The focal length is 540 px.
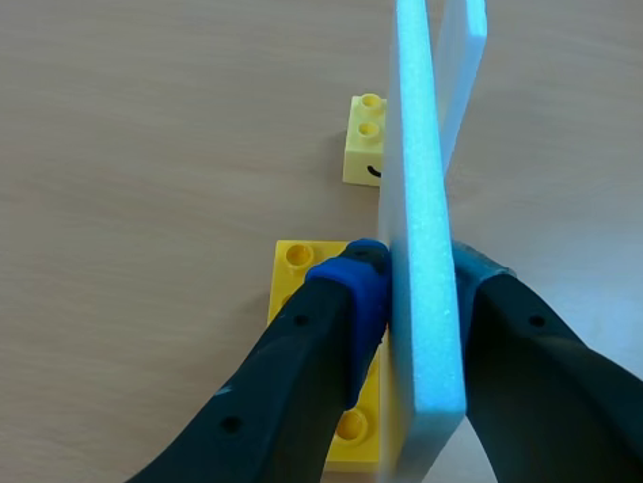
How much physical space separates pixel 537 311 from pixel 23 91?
235 millimetres

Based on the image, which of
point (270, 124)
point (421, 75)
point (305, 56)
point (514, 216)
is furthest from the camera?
point (305, 56)

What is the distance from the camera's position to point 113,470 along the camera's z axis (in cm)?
15.8

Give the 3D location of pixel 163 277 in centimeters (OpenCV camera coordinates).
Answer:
(-5.5, 1.3, 19.1)

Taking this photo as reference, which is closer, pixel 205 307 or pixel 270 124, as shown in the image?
pixel 205 307

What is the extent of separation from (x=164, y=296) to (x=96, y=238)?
0.036m

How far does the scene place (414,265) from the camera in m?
0.087

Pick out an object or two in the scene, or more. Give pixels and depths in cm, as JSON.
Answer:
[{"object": "white card", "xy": [427, 175], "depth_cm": 9.5}, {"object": "small yellow block", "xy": [366, 141], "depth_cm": 20.1}]

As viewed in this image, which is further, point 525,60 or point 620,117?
point 525,60

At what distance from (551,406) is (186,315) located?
13.2cm

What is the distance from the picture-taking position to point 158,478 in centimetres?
6.2

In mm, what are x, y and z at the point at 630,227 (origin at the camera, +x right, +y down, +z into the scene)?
(125, -6, 207)

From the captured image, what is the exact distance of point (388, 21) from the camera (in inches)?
10.82

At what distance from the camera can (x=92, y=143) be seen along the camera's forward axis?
224mm

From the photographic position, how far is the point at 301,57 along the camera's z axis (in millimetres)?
257

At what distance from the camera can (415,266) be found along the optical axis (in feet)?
0.283

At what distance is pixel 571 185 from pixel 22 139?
8.97 inches

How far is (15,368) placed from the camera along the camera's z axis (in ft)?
0.569
